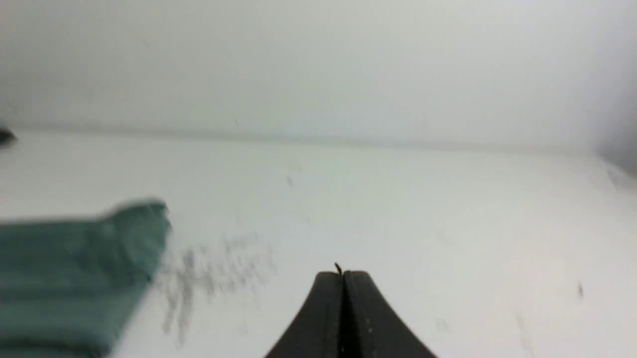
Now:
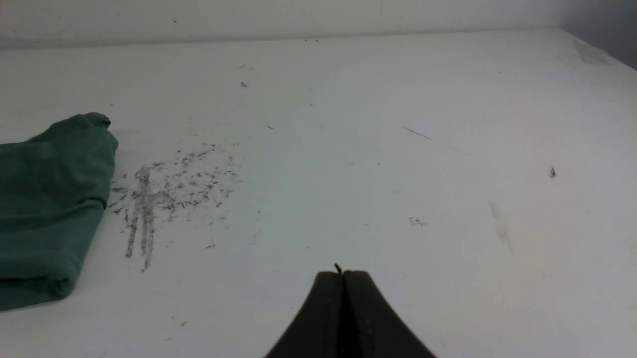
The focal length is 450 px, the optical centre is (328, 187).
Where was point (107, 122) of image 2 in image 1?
[165, 207]
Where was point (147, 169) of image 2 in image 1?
[193, 252]
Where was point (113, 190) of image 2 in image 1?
[162, 270]
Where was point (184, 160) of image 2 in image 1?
[227, 246]
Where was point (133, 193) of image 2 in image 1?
[177, 272]
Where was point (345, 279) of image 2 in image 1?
on the gripper
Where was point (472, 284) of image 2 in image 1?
out of view
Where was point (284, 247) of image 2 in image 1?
out of view
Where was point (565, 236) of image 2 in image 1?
out of view
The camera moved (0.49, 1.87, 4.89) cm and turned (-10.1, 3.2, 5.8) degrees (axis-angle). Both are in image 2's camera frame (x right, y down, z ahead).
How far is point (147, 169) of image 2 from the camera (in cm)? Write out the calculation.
Same point in image 1: (193, 252)
Lens distortion: small
Corrected for the turn = (193, 252) rotated by (10.1, -3.2, -5.8) degrees = (170, 187)
Parallax in x = 170 - 147 = 23 px
Pixels from centre = 170 - 328 = -158 px
Depth = (focal length * move right - pixels from centre * move ahead) / parallax = (450 * 0.49 - (-158) * 4.89) / 23 = (220.5 - (-772.62)) / 23 = 993.12 / 23 = 43.2 cm
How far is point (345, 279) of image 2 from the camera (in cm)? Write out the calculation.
Same point in image 1: it moves with the camera, so can't triangulate
Estimated depth ≈ 10.8 cm
